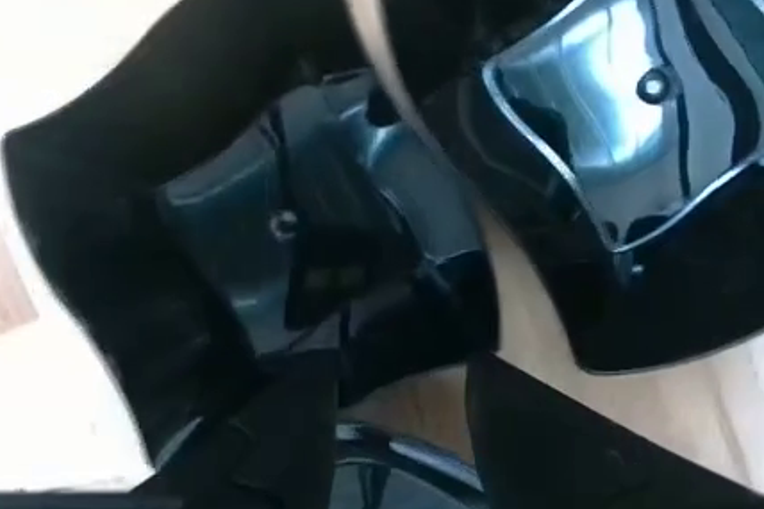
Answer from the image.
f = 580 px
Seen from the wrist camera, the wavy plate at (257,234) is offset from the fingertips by 0.031 m to the left.
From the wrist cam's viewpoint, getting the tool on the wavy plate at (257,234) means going up.
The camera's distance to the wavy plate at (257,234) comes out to 0.140 m.
